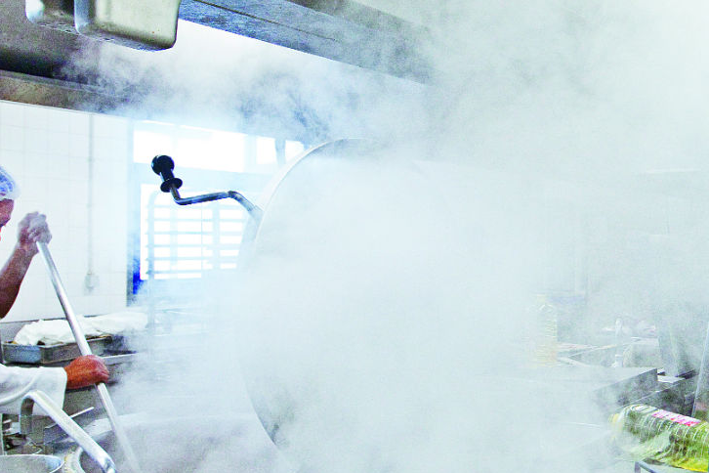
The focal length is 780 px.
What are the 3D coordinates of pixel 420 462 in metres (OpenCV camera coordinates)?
(0.15, 0.49, 1.69)

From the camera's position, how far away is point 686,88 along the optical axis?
1652 millimetres

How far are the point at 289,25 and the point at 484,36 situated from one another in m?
0.41

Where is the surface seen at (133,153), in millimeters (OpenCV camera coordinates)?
(-1607, -627, 6441)

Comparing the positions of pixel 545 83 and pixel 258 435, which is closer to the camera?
pixel 545 83

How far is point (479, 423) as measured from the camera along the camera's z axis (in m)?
1.78

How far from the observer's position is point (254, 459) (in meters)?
2.17

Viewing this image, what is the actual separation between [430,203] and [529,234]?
0.34 meters

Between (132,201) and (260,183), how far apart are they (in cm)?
95

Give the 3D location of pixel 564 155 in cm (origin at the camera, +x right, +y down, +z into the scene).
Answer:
(52, -20, 184)

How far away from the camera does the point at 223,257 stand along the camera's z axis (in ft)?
20.7

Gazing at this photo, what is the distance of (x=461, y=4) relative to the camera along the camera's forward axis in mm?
1415

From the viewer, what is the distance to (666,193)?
2.12 m

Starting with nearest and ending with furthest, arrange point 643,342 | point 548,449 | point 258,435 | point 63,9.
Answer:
point 63,9, point 548,449, point 258,435, point 643,342

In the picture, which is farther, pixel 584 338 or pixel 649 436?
pixel 584 338

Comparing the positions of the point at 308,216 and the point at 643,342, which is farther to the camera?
the point at 643,342

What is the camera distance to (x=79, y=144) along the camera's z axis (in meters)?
6.20

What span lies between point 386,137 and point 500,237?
37cm

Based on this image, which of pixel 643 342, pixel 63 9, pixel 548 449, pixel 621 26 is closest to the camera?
pixel 63 9

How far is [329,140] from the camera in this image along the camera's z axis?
6.16 feet

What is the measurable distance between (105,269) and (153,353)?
2.03 metres

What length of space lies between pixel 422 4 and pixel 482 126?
0.55 meters

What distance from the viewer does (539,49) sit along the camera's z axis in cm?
160
